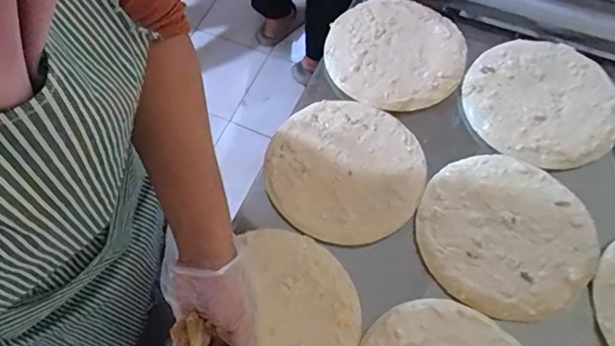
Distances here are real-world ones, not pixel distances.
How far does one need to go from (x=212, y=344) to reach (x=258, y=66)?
4.145 feet

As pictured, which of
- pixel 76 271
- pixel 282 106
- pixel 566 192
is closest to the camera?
pixel 76 271

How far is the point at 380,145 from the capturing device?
63.1cm

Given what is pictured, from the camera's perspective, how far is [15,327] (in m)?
0.45

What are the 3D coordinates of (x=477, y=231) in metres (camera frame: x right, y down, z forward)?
(0.207, 0.072, 0.591)

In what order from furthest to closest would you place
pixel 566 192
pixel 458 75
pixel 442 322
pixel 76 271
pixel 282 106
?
1. pixel 282 106
2. pixel 458 75
3. pixel 566 192
4. pixel 442 322
5. pixel 76 271

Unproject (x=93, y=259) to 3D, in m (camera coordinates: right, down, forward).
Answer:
(-0.202, 0.081, 0.399)

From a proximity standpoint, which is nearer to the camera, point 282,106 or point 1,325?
point 1,325

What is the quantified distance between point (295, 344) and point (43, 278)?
0.918ft

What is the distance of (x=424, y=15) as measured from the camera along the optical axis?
726 millimetres

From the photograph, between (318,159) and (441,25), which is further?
(441,25)

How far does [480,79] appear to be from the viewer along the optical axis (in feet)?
2.21

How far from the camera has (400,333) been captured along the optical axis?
53.5 centimetres

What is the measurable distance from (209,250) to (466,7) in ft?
1.91

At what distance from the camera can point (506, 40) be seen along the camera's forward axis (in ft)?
2.45

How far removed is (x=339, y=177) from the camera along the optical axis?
2.005 feet

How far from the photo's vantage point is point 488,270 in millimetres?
563

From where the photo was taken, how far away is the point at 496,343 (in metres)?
0.54

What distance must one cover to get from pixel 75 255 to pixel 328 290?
0.29 m

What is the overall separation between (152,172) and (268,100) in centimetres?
111.9

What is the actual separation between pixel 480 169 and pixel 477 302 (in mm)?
176

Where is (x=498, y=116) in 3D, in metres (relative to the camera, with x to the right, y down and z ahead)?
(0.256, -0.078, 0.653)

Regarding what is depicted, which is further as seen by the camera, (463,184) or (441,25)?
(441,25)
